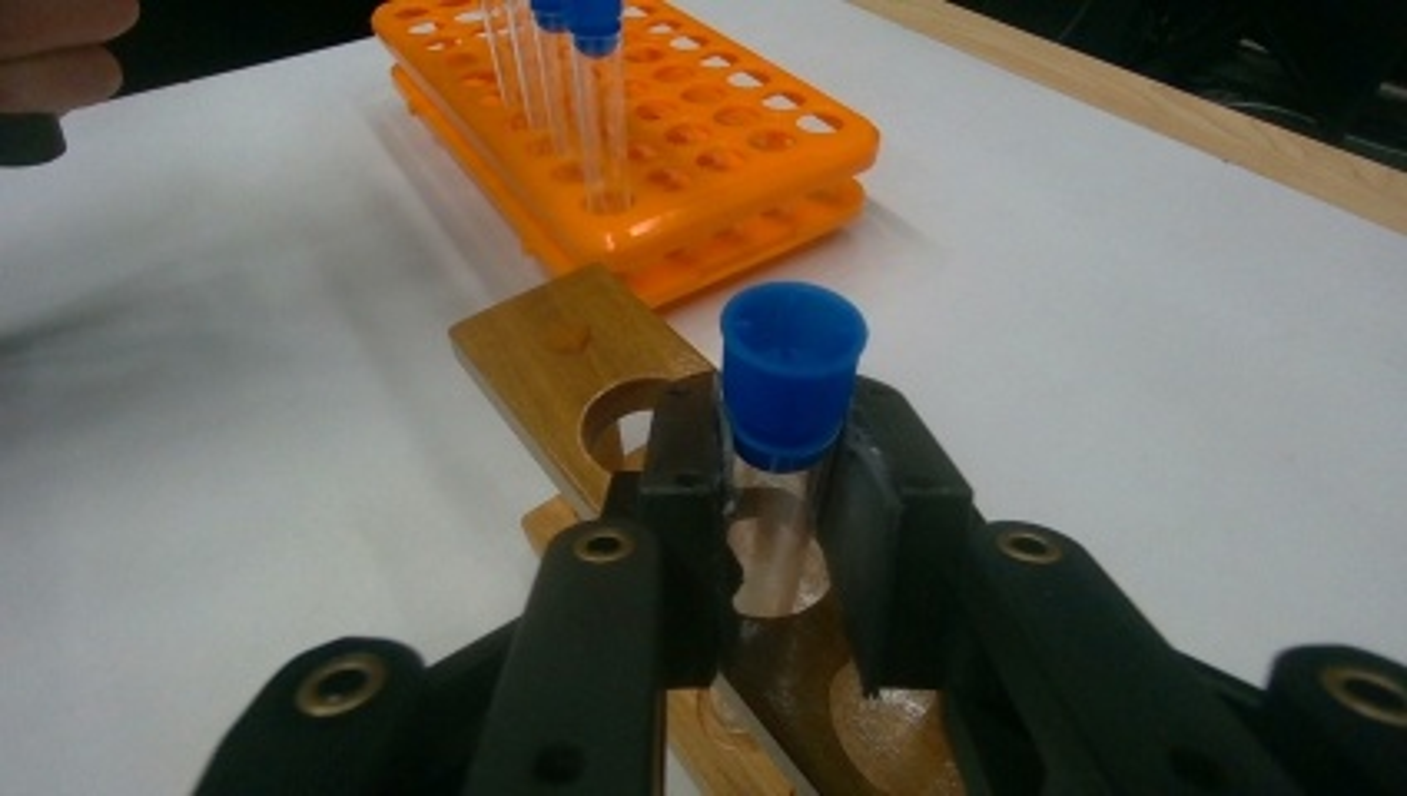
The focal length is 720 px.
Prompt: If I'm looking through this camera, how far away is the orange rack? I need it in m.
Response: Around 0.258 metres.

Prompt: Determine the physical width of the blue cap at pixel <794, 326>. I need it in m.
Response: Just about 0.014 metres.

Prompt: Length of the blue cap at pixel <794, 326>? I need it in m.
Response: 0.021 metres end to end.

